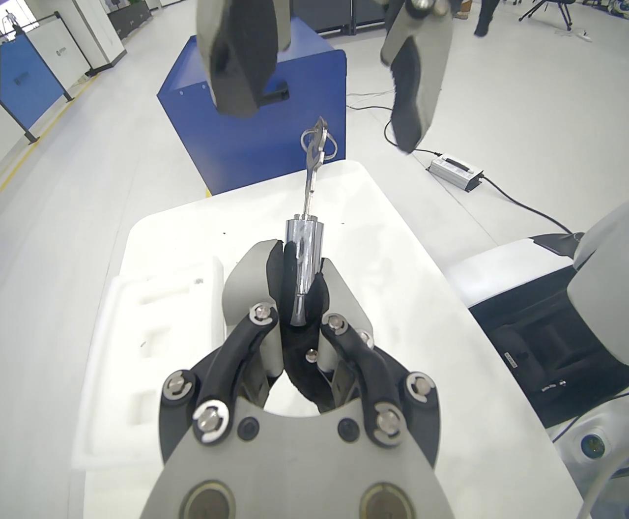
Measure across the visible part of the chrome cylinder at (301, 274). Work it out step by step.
Physical size ≈ 4.9 cm
Endpoints: (298, 325), (305, 218)
Apparent size = sqrt((305 - 298)^2 + (325 - 218)^2) = 107 px
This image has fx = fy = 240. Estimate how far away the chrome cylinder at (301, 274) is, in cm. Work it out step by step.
Depth = focal length * physical size / apparent size = 240 * 4.9 / 107 = 11.0 cm
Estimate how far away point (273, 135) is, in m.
0.574
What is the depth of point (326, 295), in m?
0.100
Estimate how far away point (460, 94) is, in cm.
187.3
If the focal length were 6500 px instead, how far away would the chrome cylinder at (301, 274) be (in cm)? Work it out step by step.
Depth = focal length * physical size / apparent size = 6500 * 4.9 / 107 = 297.7 cm
